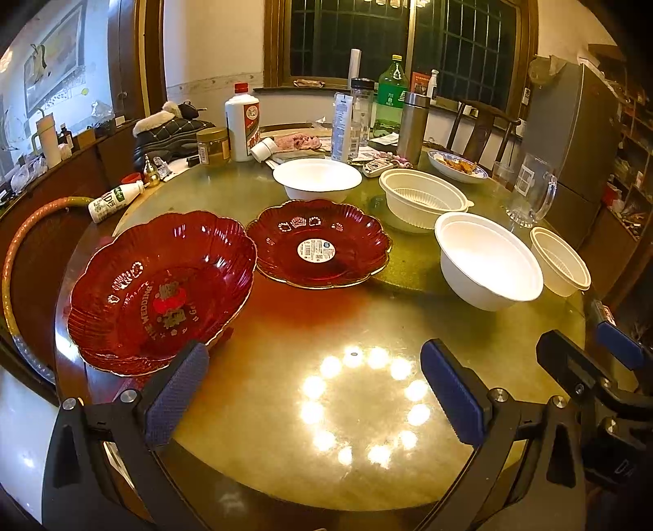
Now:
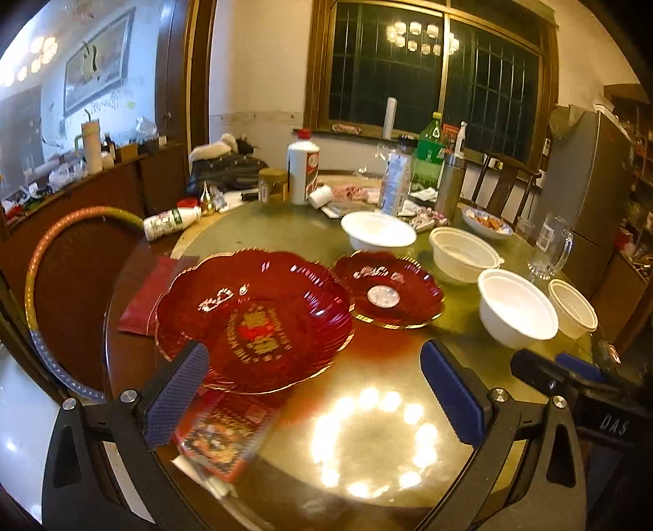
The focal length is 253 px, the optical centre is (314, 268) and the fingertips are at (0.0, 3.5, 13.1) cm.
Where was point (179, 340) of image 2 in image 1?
[91, 322]
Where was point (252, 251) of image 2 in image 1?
[167, 216]
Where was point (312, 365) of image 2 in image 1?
[211, 336]
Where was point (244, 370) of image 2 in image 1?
[153, 347]
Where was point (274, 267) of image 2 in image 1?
[187, 230]
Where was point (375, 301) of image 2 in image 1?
[306, 256]
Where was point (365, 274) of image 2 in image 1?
[295, 226]
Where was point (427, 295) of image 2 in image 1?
[369, 245]
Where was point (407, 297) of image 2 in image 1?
[345, 249]
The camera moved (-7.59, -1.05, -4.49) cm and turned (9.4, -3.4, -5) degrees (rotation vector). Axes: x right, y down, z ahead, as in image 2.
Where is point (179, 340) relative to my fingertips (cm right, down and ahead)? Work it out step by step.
In image 1: (91, 322)
Lens distortion: too large to triangulate
Estimated depth: about 21.5 cm
Right of the camera: about -13.3 cm
Down from the camera: about 7.1 cm
From the fingertips = (right, down, depth) - fingertips = (-13.3, 7.1, 21.5) - (0.0, 3.5, 13.1) = (-13.3, 3.6, 8.4) cm
Between the fingers? no
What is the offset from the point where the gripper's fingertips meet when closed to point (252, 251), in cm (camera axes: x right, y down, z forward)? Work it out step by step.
In image 1: (167, 216)
Lens distortion: too large to triangulate
Estimated depth: about 31.9 cm
Right of the camera = (x - centre x) * depth / focal length = (252 - 314) * 31.9 / 253 = -7.8 cm
Down from the camera = (y - centre y) * depth / focal length = (251 - 268) * 31.9 / 253 = -2.1 cm
From the fingertips = (right, down, depth) - fingertips = (-7.8, -2.1, 31.9) - (0.0, 3.5, 13.1) = (-7.8, -5.6, 18.8) cm
Between the fingers? no
